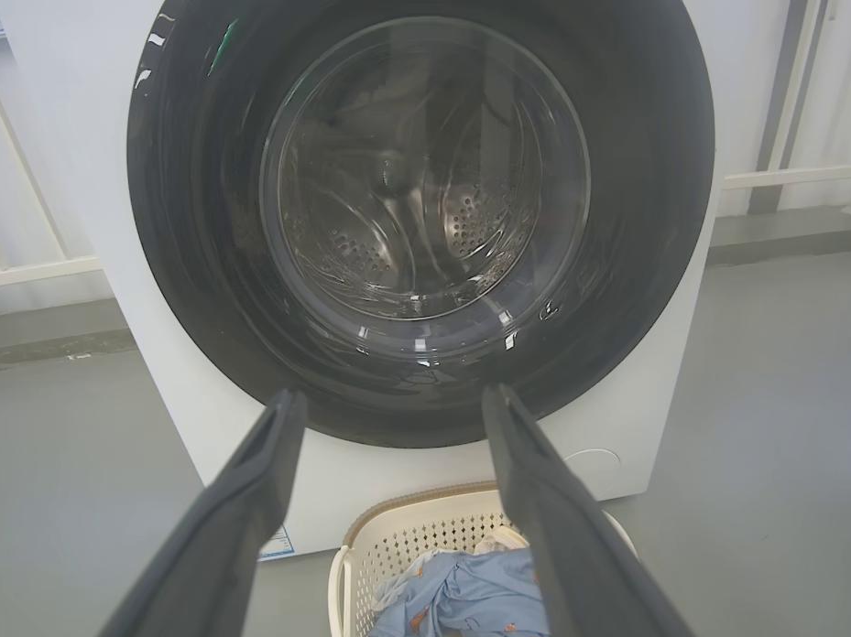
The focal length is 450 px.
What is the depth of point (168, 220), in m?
0.360
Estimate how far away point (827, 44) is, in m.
1.160
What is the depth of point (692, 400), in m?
0.816
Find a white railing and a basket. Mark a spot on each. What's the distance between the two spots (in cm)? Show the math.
White railing: pixel (6, 273), depth ≈ 104.1 cm
Basket: pixel (441, 518), depth ≈ 54.1 cm
Gap in the image plane ≈ 105.0 cm
Depth gap = 104.1 - 54.1 = 50.0 cm
Distance = sqrt(gap in the image plane^2 + depth gap^2) = sqrt(105.0^2 + 50.0^2) = 116.3 cm
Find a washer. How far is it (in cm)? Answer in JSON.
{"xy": [393, 184], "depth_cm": 43.7}
